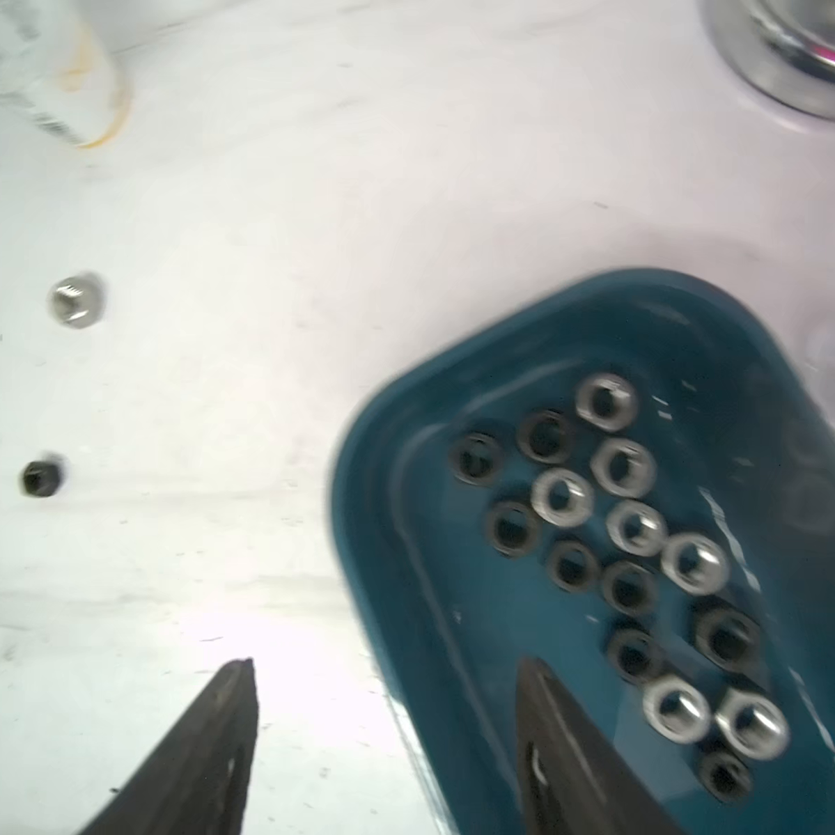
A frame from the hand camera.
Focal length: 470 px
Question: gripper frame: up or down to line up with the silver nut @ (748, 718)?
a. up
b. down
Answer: b

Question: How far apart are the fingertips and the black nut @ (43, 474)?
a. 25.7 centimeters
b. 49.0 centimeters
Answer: a

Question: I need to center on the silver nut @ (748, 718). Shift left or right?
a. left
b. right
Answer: b

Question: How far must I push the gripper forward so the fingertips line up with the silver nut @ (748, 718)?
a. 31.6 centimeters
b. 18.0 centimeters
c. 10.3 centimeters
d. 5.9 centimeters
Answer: d

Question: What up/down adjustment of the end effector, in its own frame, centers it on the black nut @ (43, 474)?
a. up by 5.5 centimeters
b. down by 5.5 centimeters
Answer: b

